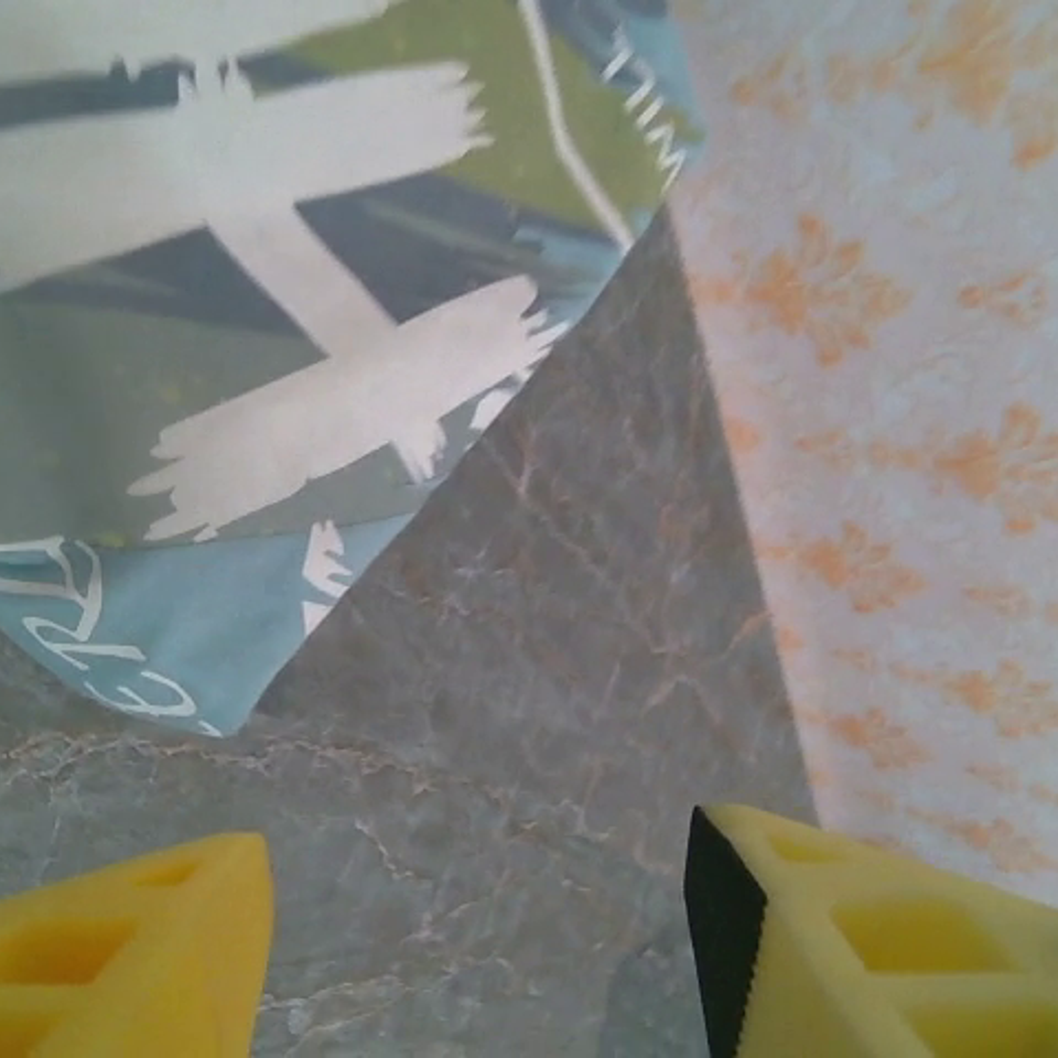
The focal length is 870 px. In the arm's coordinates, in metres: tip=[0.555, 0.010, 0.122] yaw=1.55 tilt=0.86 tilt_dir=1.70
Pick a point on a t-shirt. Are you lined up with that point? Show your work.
T-shirt: at (190, 309)
Where the gripper would land if lowered vertically: (157, 664)
Error right in the image ≈ 0.016 m
Error up in the image ≈ 0.052 m
Image right, in the arm's axes = (cos(yaw), sin(yaw)) = (cos(1.55), sin(1.55)) = (0.021, 1.000)
Image up, in the arm's axes = (-sin(yaw), cos(yaw)) = (-1.000, 0.021)
Move = error right * image right + error up * image up = 0.016 * (0.021, 1.000) + 0.052 * (-1.000, 0.021) = (-0.052, 0.017) m
Goal = tip + move = (0.555, 0.010) + (-0.052, 0.017) = (0.503, 0.027) m
Length of the move = sqrt((-0.052)^2 + 0.017^2) = 0.055 m
Lined up (within 0.02 m)? 0.055 >= 0.02, so no
